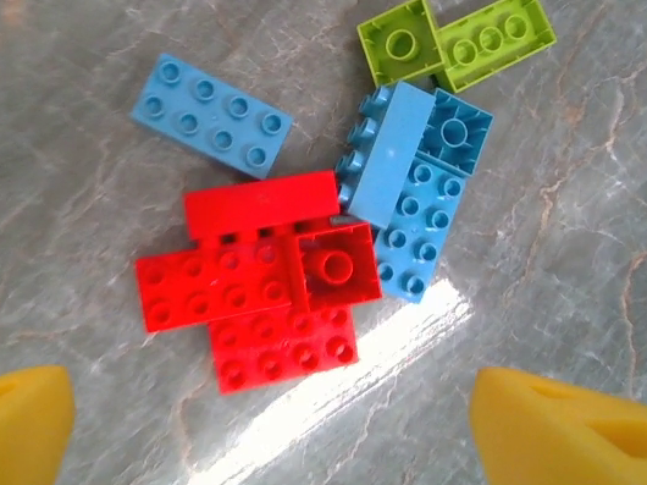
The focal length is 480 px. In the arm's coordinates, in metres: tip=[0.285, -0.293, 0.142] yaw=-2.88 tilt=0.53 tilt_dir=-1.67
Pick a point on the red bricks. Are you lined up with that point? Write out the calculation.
Red bricks: at (245, 295)
Going straight down, the gripper lands at: (218, 305)
Error right in the image ≈ 0.012 m
Error up in the image ≈ 0.005 m
Image right, in the arm's axes = (cos(yaw), sin(yaw)) = (cos(-2.88), sin(-2.88)) = (-0.966, -0.259)
Image up, in the arm's axes = (-sin(yaw), cos(yaw)) = (0.259, -0.966)
Move = error right * image right + error up * image up = 0.012 * (-0.966, -0.259) + 0.005 * (0.259, -0.966) = (-0.010, -0.008) m
Goal = tip + move = (0.285, -0.293) + (-0.010, -0.008) = (0.275, -0.301) m
Distance to move = sqrt((-0.010)^2 + (-0.008)^2) = 0.013 m
Lined up (within 0.02 m)? 0.013 < 0.02, so yes
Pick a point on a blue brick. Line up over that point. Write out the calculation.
Blue brick: at (392, 161)
Going straight down, the gripper lands at: (218, 305)
Error right in the image ≈ 0.074 m
Error up in the image ≈ 0.061 m
Image right, in the arm's axes = (cos(yaw), sin(yaw)) = (cos(-2.88), sin(-2.88)) = (-0.966, -0.259)
Image up, in the arm's axes = (-sin(yaw), cos(yaw)) = (0.259, -0.966)
Move = error right * image right + error up * image up = 0.074 * (-0.966, -0.259) + 0.061 * (0.259, -0.966) = (-0.056, -0.078) m
Goal = tip + move = (0.285, -0.293) + (-0.056, -0.078) = (0.229, -0.371) m
Distance to move = sqrt((-0.056)^2 + (-0.078)^2) = 0.096 m
Lined up to begin with (within 0.02 m)? 0.096 >= 0.02, so no
